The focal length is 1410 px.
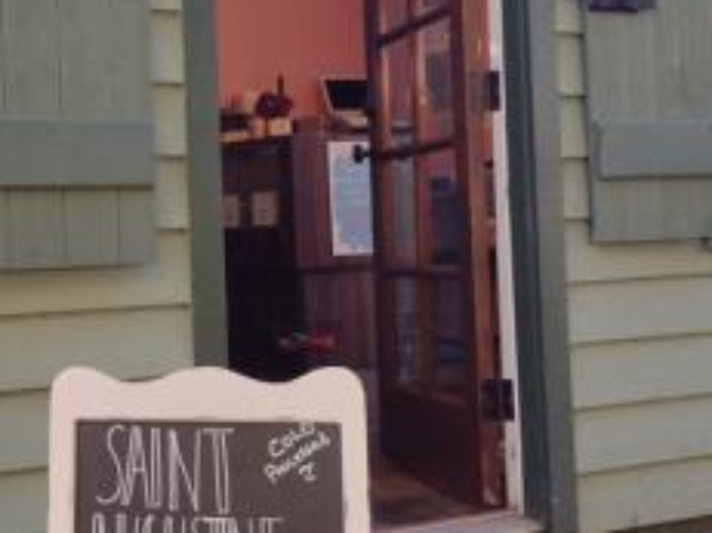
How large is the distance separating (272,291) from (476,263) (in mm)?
2012

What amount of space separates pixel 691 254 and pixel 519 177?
2.06 ft

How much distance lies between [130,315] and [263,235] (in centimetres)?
288

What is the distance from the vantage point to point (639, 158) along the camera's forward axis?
4105mm

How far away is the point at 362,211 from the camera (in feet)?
19.8

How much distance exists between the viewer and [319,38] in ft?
26.0

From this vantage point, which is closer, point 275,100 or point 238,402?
point 238,402

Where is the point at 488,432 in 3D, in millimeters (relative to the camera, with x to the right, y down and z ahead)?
(363, 468, 4099)

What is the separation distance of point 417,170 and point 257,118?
2.16 meters

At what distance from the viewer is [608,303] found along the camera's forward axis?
4.08m

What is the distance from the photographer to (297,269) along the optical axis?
5.96m

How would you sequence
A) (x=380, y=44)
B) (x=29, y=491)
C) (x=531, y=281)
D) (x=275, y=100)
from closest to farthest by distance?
(x=29, y=491), (x=531, y=281), (x=380, y=44), (x=275, y=100)

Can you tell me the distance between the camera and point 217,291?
3346mm

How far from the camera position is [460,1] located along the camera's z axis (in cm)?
415

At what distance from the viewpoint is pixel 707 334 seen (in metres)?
4.29

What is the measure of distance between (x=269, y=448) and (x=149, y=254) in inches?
51.0

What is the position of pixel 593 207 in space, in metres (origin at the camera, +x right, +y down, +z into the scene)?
(0.64, -0.16, 4.03)

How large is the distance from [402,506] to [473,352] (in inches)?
19.8

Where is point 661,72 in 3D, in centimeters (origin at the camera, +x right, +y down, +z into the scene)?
(85, -56, 420)

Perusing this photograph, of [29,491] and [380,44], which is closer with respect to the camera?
[29,491]

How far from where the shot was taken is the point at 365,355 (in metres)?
6.11

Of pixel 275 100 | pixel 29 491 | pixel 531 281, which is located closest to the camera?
pixel 29 491
